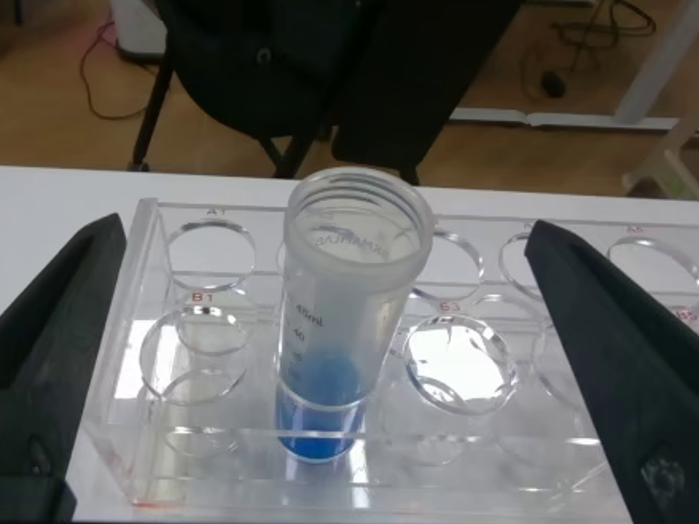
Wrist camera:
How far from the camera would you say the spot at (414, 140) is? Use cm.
82.5 cm
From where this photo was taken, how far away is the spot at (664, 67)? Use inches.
59.8 in
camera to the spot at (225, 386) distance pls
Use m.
0.199 m
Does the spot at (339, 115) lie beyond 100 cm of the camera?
nope
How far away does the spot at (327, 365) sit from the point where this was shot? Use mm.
119 mm
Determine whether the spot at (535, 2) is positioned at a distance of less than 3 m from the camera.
yep
